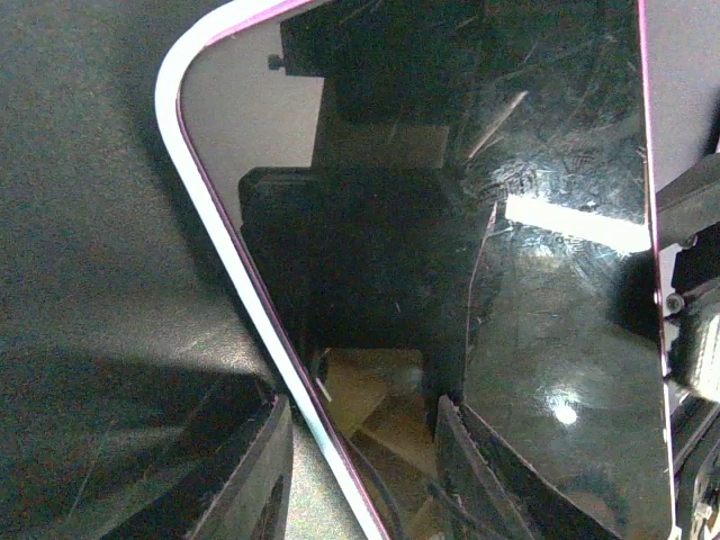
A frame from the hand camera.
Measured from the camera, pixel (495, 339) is 3.6 inches away.
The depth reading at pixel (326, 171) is 3.3 inches.
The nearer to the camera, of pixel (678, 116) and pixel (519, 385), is pixel (519, 385).
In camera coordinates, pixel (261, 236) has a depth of 3.4 inches.
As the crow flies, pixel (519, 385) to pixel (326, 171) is 2.3 inches.
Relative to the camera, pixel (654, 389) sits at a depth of 3.5 inches.
